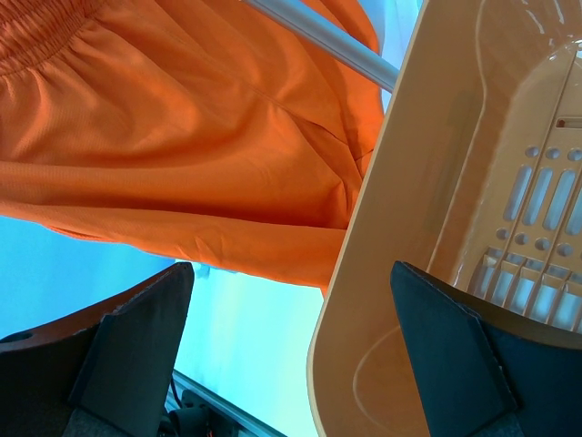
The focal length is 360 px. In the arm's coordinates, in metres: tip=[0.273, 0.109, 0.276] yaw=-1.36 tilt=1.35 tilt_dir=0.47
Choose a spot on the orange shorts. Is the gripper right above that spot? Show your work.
Orange shorts: pixel (176, 129)
Going straight down, the gripper lands at: (511, 310)
Error right in the image ≈ -0.156 m
Error up in the image ≈ 0.154 m
Image right, in the arm's axes = (cos(yaw), sin(yaw)) = (cos(-1.36), sin(-1.36)) = (0.209, -0.978)
Image up, in the arm's axes = (-sin(yaw), cos(yaw)) = (0.978, 0.209)
Move = error right × image right + error up × image up = -0.156 × (0.209, -0.978) + 0.154 × (0.978, 0.209) = (0.118, 0.185) m
Goal = tip + move = (0.273, 0.109) + (0.118, 0.185) = (0.391, 0.294) m
Distance to move = √(0.118² + 0.185²) = 0.219 m
Lined up (within 0.02 m)? 0.219 ≥ 0.02, so no
